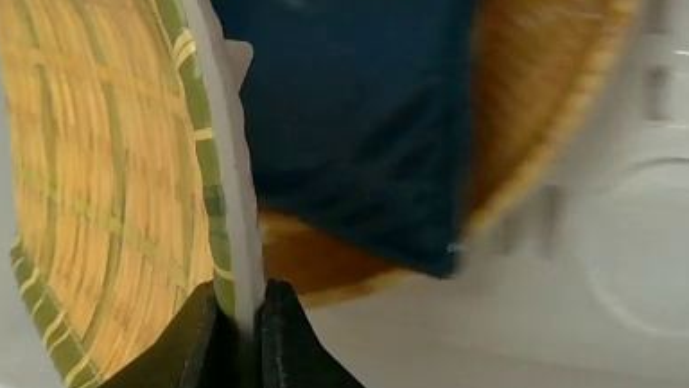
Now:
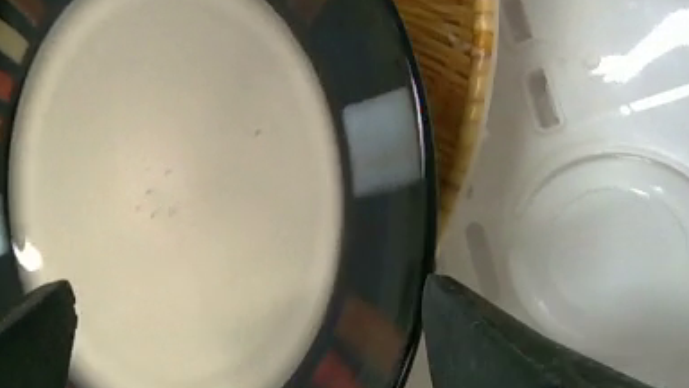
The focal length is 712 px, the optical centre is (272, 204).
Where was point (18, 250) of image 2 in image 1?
hidden
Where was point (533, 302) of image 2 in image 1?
[585, 269]
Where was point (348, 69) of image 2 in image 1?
moved
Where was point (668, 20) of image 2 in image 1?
out of view
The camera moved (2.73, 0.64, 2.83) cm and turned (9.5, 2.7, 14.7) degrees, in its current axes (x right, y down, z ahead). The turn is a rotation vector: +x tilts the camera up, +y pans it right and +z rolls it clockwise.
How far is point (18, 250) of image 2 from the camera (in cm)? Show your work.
Same point in image 1: hidden, so can't triangulate
Depth by eye ≈ 29.8 cm
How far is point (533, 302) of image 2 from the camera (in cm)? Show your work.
Same point in image 1: (585, 269)
Lens distortion: small
With the camera's turn undone = (585, 269) rotated by (-9.5, -2.7, -14.7) degrees = (573, 309)
Parallax in x = 573 - 533 = 40 px
Pixels from centre = 573 - 272 = 301 px
Depth = (focal length · move right - pixels from centre · move ahead) / parallax = (712 · 2.73 - 301 · 2.83) / 40 = (1943.76 - 851.83) / 40 = 1091.93 / 40 = 27.3 cm
